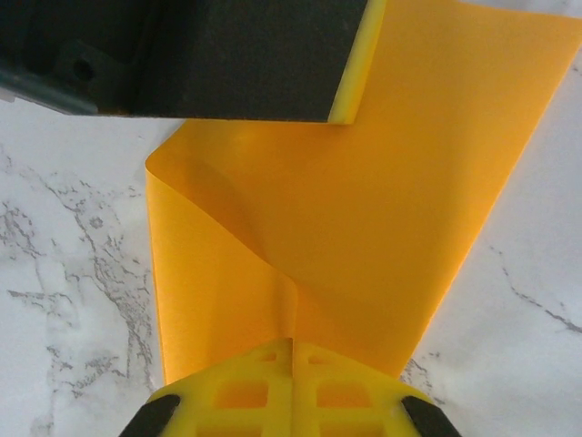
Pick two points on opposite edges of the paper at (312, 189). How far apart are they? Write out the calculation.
Actual size ≈ 10.7 cm
Opposite edges: (147, 194), (502, 184)
Size in the image = √((502 - 147)² + (194 - 184)²) = 355 px
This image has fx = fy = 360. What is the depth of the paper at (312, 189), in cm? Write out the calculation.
Distance = focal length × actual size / size in the image = 360 × 10.7 / 355 = 10.9 cm
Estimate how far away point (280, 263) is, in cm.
10.2
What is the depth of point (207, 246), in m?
0.110
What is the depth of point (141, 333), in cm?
11.0
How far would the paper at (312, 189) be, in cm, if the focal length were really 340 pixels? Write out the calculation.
Distance = focal length × actual size / size in the image = 340 × 10.7 / 355 = 10.2 cm
